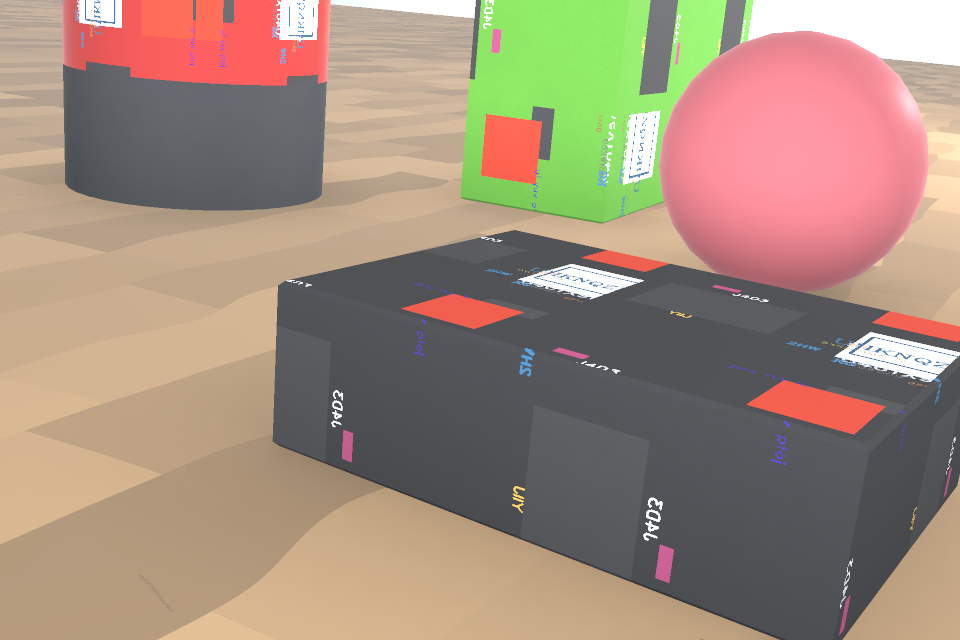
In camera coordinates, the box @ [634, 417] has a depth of 14.5cm.
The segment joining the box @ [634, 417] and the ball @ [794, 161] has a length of 15.2cm.
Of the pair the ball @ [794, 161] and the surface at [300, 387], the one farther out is the ball @ [794, 161].
